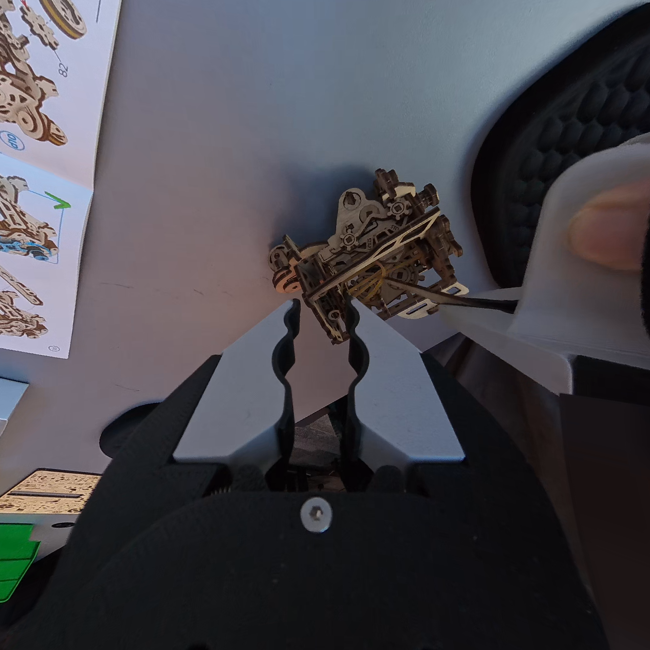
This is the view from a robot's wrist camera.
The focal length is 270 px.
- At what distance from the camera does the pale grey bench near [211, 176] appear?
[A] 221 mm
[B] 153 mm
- B
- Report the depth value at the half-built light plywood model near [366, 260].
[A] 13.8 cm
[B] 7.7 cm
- A
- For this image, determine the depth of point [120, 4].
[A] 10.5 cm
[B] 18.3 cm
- A
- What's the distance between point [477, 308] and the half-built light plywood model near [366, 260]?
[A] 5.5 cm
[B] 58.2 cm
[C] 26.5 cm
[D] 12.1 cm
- A
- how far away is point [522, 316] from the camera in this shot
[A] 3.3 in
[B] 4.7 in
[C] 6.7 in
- A
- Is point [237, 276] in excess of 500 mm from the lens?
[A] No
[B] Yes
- A
